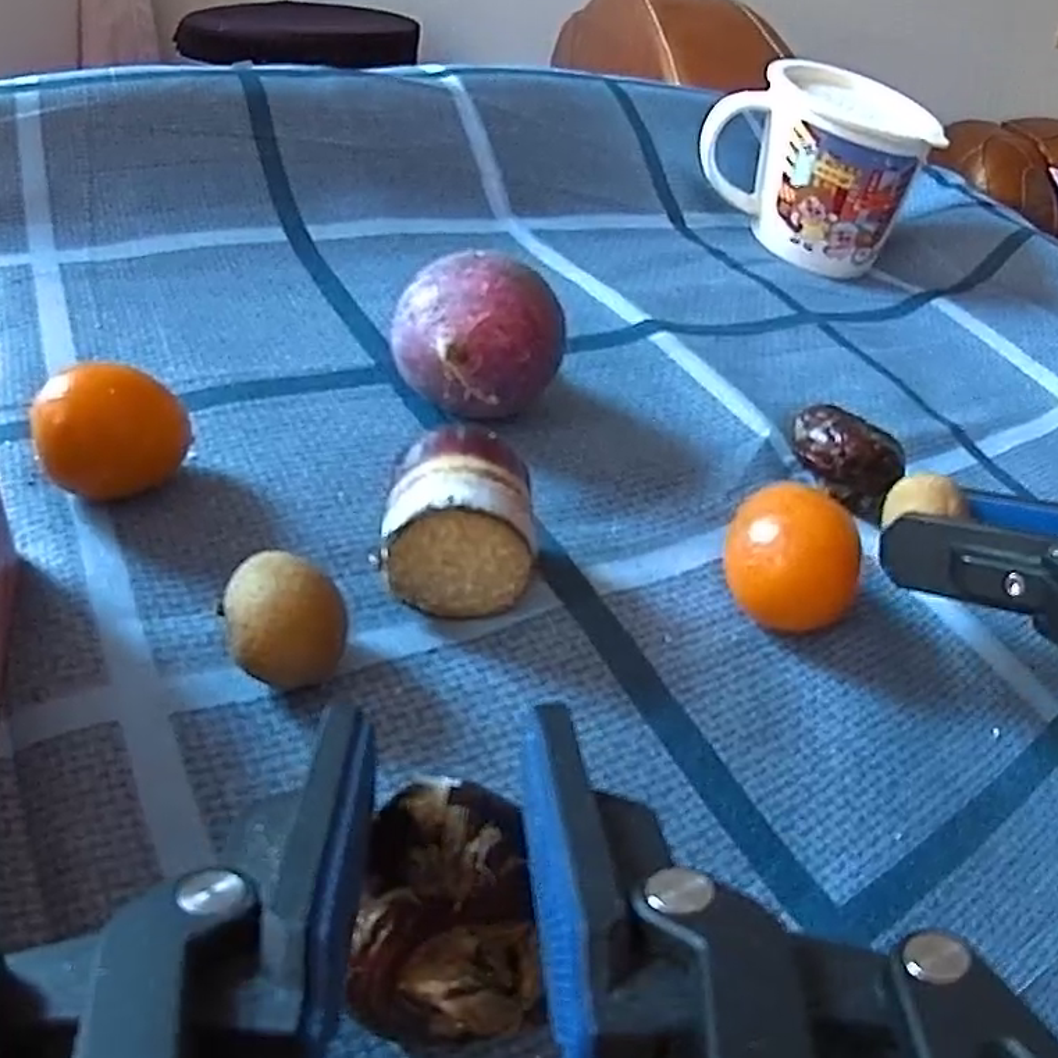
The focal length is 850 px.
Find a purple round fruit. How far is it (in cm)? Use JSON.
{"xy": [473, 320], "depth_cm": 23.3}
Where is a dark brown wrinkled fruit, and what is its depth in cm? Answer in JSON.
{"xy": [442, 961], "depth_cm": 10.5}
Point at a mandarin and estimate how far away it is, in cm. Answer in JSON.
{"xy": [790, 540], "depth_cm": 19.4}
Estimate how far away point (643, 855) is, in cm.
8.7
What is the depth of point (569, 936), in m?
0.077
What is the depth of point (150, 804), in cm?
14.8
